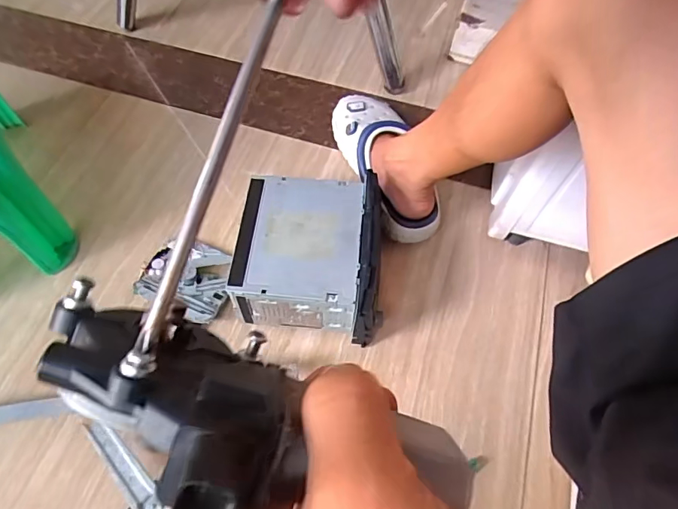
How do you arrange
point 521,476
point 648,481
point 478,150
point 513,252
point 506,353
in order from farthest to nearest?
point 513,252
point 506,353
point 521,476
point 478,150
point 648,481

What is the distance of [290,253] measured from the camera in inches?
23.40

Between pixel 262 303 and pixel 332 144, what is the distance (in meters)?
0.333

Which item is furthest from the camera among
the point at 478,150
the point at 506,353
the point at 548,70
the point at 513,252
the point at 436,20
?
the point at 436,20

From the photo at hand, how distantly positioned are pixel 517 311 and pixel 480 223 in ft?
0.503

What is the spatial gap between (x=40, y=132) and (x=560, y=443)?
2.832 feet

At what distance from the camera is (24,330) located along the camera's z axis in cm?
61.6

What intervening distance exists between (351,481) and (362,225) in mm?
511

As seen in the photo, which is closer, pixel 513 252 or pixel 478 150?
pixel 478 150

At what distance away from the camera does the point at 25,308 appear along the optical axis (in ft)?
2.055

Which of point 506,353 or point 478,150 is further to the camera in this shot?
point 506,353

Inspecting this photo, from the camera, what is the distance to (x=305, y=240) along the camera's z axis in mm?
601

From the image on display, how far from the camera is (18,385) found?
591 millimetres

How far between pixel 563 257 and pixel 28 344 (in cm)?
75.7

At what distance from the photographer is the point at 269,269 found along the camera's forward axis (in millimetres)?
577

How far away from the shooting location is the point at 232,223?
73.7 cm

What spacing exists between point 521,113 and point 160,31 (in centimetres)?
70.3

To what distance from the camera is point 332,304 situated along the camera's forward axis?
1.884 ft

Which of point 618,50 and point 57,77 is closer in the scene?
point 618,50

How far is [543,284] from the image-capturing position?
73.2cm

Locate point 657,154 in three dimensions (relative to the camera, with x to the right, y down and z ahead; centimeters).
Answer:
(21.7, -6.8, 34.2)

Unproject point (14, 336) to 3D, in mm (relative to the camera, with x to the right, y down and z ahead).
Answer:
(-426, 108, 615)

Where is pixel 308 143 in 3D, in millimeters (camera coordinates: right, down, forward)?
(-52, -185, 807)
